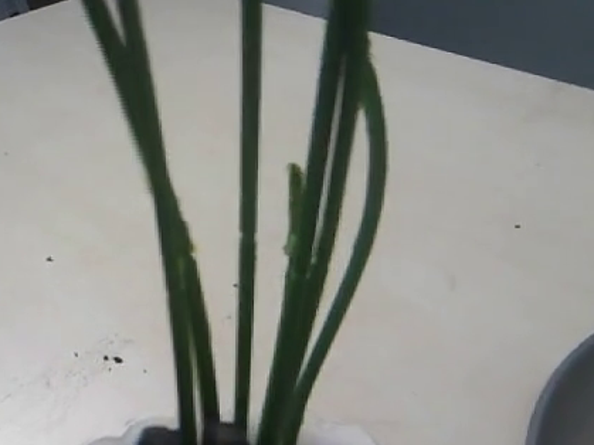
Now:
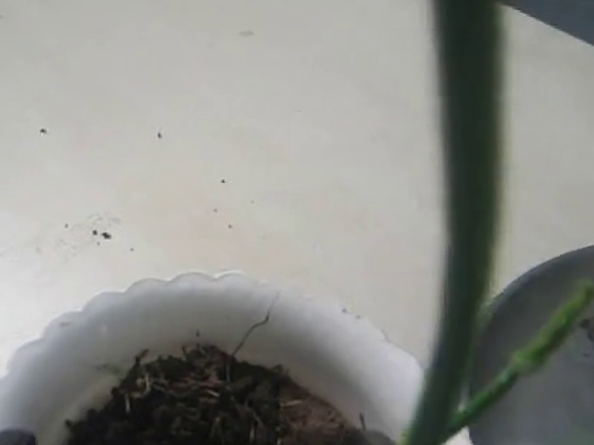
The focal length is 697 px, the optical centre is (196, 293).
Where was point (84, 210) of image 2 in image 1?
[93, 335]
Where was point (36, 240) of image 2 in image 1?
[45, 374]
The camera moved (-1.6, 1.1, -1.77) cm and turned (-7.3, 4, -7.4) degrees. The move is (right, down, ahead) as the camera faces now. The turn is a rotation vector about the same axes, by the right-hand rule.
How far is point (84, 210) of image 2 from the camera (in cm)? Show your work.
Same point in image 1: (93, 335)
Lens distortion: small
With the camera's turn undone = (93, 335) rotated by (7.3, -4, 7.4) degrees = (44, 229)
Disparity in x = 44 - 84 = -40 px
Pixels from centre = 44 - 196 = -152 px
Depth = (focal length · move right - pixels from centre · move ahead) / disparity = (697 · (-1.6) - (-152) · (-1.77)) / (-40) = (-1115.2 - 269.04) / (-40) = -1384.24 / (-40) = 34.6 cm
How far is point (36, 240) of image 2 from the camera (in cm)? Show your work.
Same point in image 1: (45, 374)
Lens distortion: small
With the camera's turn undone = (45, 374) rotated by (7.3, -4, 7.4) degrees = (-9, 262)
Disparity in x = -9 - 36 = -45 px
Pixels from centre = -9 - 196 = -205 px
Depth = (focal length · move right - pixels from centre · move ahead) / disparity = (697 · (-1.6) - (-205) · (-1.77)) / (-45) = (-1115.2 - 362.85) / (-45) = -1478.05 / (-45) = 32.8 cm
